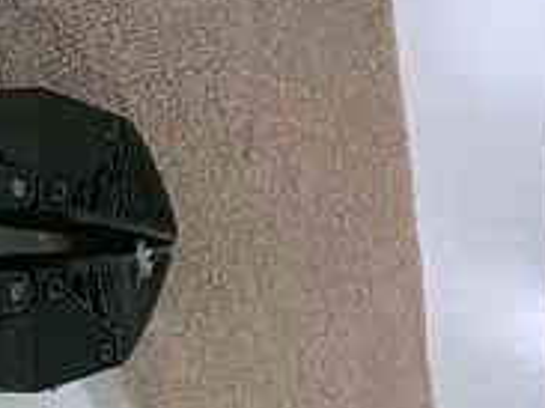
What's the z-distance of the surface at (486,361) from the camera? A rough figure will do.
0.49 metres
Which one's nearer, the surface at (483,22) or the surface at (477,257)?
the surface at (483,22)
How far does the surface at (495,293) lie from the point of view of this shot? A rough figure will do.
0.47 metres
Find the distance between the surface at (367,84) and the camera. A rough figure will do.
0.32 metres
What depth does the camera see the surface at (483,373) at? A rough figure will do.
0.49 metres
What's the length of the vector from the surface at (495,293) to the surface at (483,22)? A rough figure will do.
0.21 metres
